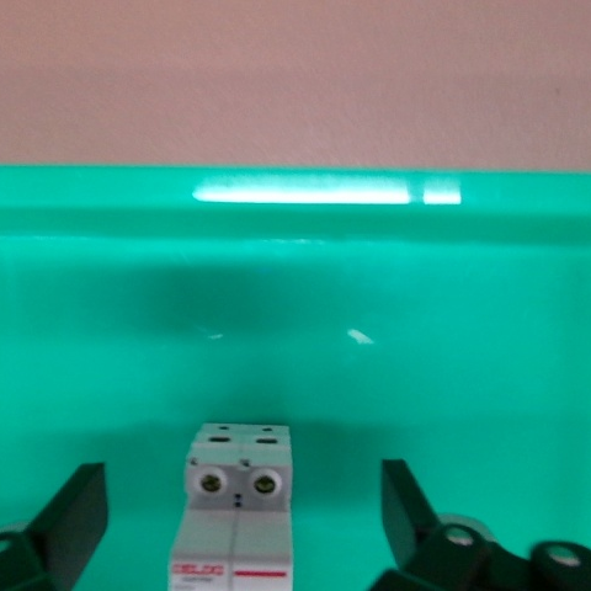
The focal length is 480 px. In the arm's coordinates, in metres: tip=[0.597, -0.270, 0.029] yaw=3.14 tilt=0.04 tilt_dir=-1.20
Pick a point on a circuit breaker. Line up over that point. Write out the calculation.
Circuit breaker: at (237, 518)
Going straight down, the gripper lands at: (243, 470)
Offset right in the image ≈ -0.001 m
Offset up in the image ≈ -0.011 m
Image right, in the arm's axes = (cos(yaw), sin(yaw)) = (cos(3.14), sin(3.14)) = (-1.000, 0.002)
Image up, in the arm's axes = (-sin(yaw), cos(yaw)) = (-0.002, -1.000)
Move = offset right · image right + offset up · image up = -0.001 · (-1.000, 0.002) + (-0.011) · (-0.002, -1.000) = (0.001, 0.011) m
New position = tip + move = (0.597, -0.270) + (0.001, 0.011) = (0.598, -0.259) m
Distance to move = √(0.001² + 0.011²) = 0.011 m
Already lined up (within 0.02 m)? 0.011 < 0.02, so yes
